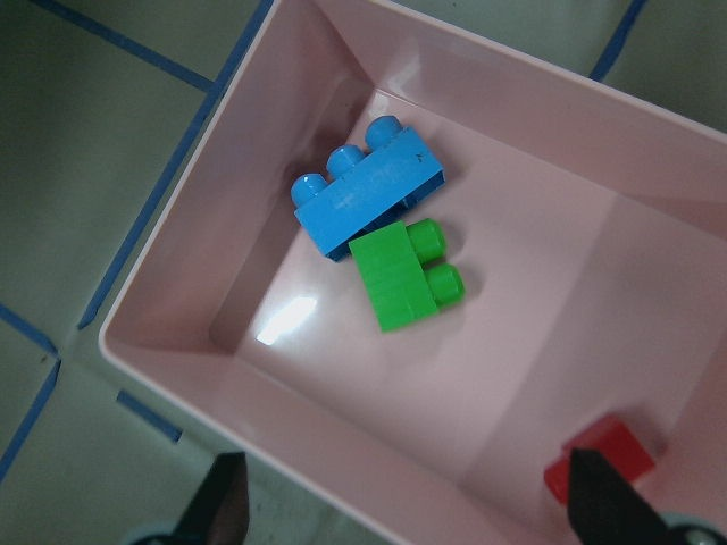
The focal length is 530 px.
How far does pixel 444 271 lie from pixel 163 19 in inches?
12.17

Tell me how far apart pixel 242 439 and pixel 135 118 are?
283mm

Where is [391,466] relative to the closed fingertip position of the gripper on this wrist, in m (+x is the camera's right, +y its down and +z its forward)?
(0.004, 0.062, 0.166)

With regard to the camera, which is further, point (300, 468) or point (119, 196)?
point (119, 196)

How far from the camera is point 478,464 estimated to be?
34.1 centimetres

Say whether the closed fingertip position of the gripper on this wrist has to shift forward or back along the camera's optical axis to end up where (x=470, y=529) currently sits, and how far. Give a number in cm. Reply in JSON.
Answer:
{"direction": "forward", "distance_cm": 13.3}

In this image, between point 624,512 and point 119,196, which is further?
point 119,196

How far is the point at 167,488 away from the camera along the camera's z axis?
0.39 metres

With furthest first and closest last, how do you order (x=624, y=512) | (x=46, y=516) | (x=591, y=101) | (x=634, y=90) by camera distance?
(x=46, y=516)
(x=634, y=90)
(x=591, y=101)
(x=624, y=512)

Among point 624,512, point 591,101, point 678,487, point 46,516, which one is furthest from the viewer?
point 46,516

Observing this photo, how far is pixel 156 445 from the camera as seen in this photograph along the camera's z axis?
0.39m

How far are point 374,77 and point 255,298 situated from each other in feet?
0.58

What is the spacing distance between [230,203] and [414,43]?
0.485 feet

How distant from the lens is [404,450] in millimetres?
352

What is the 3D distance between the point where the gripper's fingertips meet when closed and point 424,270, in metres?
0.19

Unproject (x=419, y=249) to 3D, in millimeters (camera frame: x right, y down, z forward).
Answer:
(34, -15, 331)

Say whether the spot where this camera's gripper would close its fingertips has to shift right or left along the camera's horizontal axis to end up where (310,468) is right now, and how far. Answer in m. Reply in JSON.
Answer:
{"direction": "left", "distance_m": 0.041}

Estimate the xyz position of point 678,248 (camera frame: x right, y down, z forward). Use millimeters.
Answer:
(195, -15, 329)

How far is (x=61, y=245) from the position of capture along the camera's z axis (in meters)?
0.42

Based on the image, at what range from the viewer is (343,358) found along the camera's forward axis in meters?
0.36

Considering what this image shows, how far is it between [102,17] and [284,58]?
22.3cm

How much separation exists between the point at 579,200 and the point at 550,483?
0.582 ft

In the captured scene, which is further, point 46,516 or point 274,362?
point 46,516

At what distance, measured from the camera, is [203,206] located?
315 millimetres

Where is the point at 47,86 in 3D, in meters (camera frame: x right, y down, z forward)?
(-0.267, -0.156, 0.440)

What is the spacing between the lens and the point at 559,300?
34.0 cm

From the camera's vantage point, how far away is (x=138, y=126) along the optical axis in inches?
16.49
